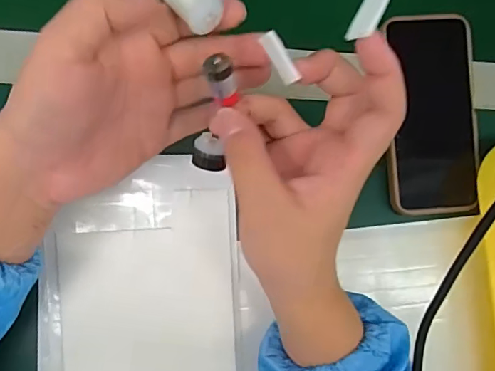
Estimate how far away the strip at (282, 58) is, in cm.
25.5
